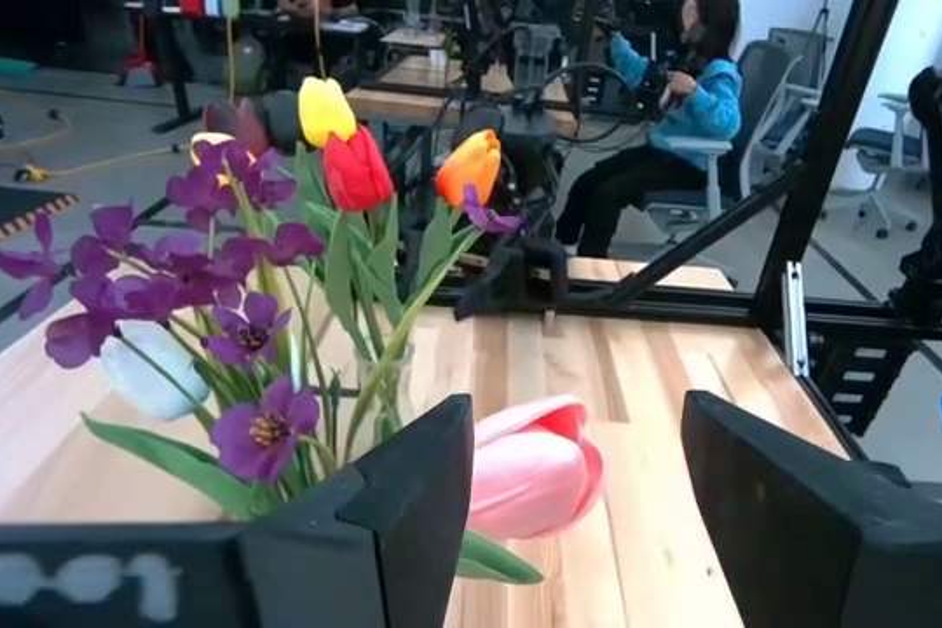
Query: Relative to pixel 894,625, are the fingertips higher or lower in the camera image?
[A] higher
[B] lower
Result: A
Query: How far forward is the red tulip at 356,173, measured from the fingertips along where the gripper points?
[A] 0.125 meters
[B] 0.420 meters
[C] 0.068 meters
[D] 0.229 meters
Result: D
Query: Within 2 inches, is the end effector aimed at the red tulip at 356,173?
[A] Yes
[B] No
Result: B
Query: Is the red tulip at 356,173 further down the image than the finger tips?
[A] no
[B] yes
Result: A
